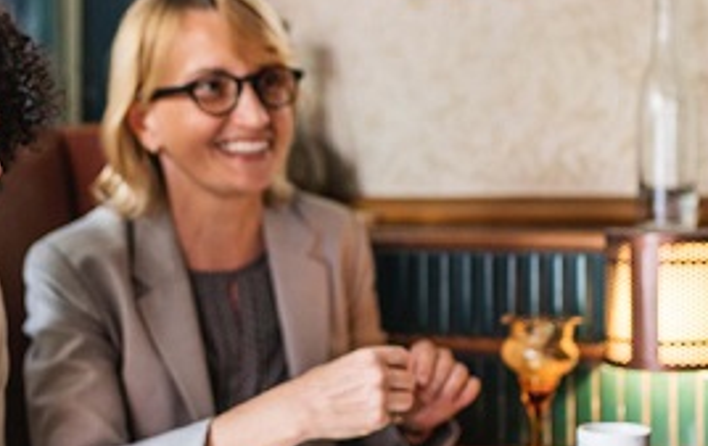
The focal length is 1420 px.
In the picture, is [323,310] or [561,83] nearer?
[323,310]

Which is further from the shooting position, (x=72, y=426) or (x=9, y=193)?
(x=9, y=193)

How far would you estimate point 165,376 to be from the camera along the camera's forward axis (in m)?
2.34

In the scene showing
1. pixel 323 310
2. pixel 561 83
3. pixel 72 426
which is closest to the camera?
pixel 72 426

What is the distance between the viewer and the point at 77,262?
235 centimetres

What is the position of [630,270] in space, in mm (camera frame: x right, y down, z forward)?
(464, 81, 2431)

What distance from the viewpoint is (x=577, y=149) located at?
3.09 m

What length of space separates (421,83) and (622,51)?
0.48m

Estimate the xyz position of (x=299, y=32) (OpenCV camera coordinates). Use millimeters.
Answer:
(-132, -459, 3450)

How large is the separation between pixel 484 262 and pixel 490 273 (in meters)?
0.02

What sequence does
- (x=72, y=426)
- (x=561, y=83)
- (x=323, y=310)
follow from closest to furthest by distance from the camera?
1. (x=72, y=426)
2. (x=323, y=310)
3. (x=561, y=83)

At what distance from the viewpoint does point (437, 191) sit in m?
3.27

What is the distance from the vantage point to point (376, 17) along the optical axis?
10.9 ft

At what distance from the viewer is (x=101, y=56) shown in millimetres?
3412

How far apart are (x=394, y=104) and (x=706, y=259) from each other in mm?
1100

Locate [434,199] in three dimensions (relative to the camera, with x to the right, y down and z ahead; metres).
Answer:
(0.18, -0.05, 3.26)

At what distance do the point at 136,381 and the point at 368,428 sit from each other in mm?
470

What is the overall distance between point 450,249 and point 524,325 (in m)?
0.46

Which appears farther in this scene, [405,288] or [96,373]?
[405,288]

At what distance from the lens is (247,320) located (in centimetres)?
252

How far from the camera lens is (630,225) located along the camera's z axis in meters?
3.02

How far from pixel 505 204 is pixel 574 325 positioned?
673 millimetres

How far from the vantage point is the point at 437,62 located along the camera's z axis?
3253mm
